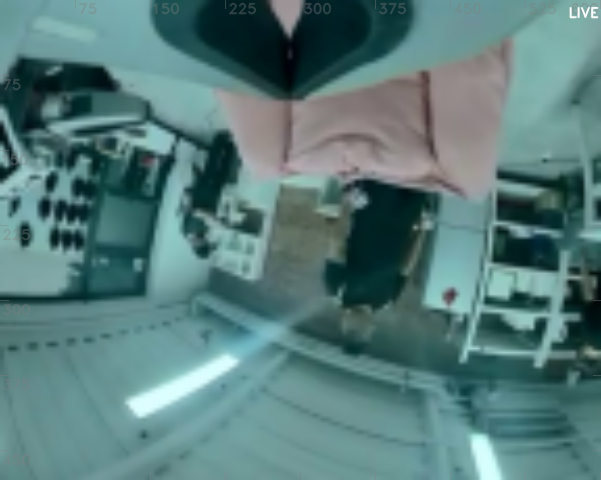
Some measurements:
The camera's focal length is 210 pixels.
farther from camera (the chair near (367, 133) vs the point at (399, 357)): The point at (399, 357).
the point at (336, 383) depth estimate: 2.65m.
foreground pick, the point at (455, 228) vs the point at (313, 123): The point at (313, 123).
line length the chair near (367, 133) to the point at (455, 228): 2.10m.
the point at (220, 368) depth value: 1.97m.
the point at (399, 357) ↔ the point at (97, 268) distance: 4.21m.
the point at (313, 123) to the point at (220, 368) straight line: 2.34m.
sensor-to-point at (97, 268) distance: 2.24m.
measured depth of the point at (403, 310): 2.67m.
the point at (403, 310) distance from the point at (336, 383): 1.29m.
